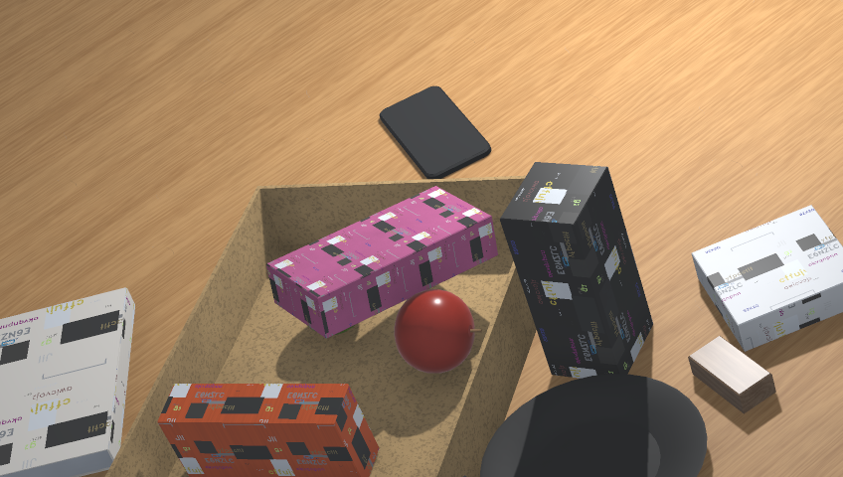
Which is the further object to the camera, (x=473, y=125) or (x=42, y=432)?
(x=473, y=125)

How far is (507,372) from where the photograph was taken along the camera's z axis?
1815 millimetres

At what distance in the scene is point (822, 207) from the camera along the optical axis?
1.904 metres

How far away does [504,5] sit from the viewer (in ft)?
7.592

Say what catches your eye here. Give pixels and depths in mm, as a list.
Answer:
- block [732,374]: 1738 mm
- box [578,269]: 1726 mm

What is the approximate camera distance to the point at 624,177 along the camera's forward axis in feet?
6.623

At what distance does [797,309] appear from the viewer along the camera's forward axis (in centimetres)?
177.6

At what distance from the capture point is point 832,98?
2022 millimetres

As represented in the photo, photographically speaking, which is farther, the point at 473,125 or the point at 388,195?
the point at 473,125

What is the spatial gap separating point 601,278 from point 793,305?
16.6cm

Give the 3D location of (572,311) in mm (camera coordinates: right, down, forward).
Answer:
(125, 61, 1765)

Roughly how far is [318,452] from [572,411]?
0.705 ft

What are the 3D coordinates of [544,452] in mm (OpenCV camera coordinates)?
(102, 178, 1757)

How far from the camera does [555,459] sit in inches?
68.77

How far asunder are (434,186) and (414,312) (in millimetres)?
158

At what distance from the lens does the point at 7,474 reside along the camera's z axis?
6.246ft

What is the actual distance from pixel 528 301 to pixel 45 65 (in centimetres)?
93.1

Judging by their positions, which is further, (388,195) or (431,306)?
(388,195)
